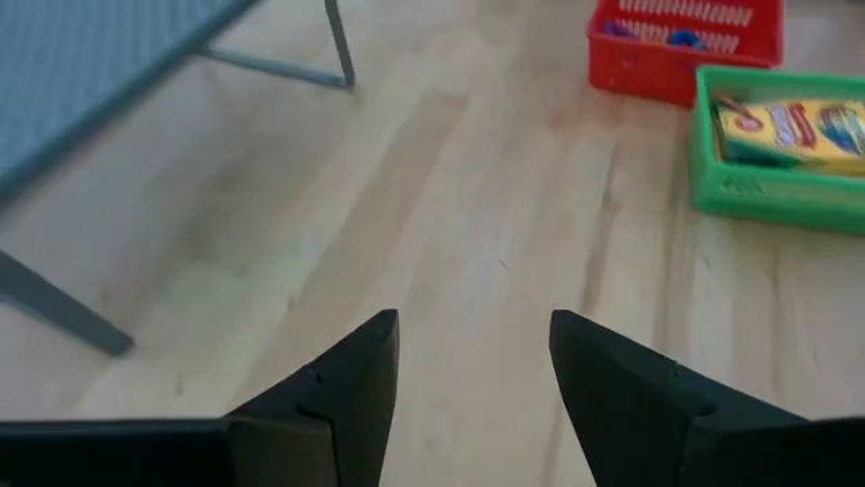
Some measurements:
Identify whether the green basket near (788, 196) is left or right of the gripper in the image.
To line up with the green basket near (788, 196), the gripper must shift right.
The gripper should point straight at the red basket near (638, 66). How far must it move in each in-plane direction (mm)?
Pointing the fingers straight at the red basket near (638, 66) calls for a shift of 168 millimetres to the right and 74 millimetres up.
If we only count the gripper's forward direction, how far is the green basket near (788, 196) from the fingertips (mm)?
Moving straight along its axis, the tool tip reaches the level of the green basket near (788, 196) after 199 millimetres.
Along the approach axis, how far is the red basket near (638, 66) ahead of the jaws (mm)?
For the fingertips to be even with the red basket near (638, 66), the arm must advance 322 millimetres.
